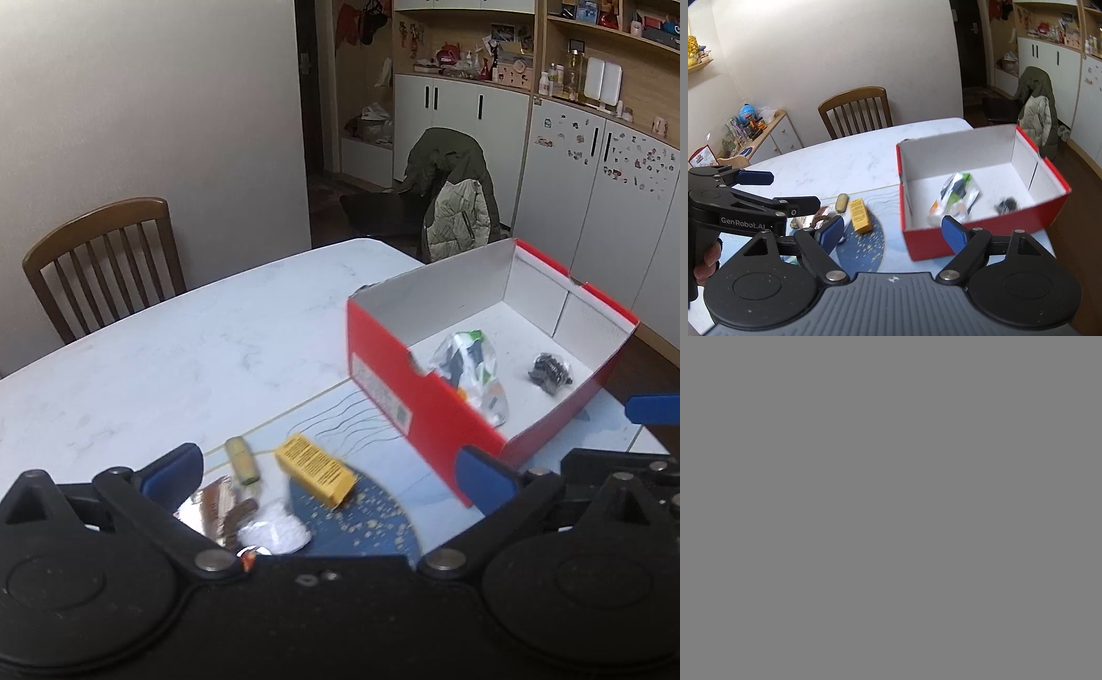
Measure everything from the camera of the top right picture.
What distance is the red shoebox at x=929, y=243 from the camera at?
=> 261 millimetres
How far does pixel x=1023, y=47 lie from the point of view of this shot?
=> 1524 millimetres
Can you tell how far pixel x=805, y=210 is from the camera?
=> 167 millimetres
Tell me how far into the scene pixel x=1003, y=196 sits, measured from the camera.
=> 360 millimetres
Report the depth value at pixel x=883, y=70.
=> 1137 millimetres
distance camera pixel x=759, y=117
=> 1075 millimetres
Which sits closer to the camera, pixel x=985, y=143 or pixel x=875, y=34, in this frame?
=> pixel x=985, y=143
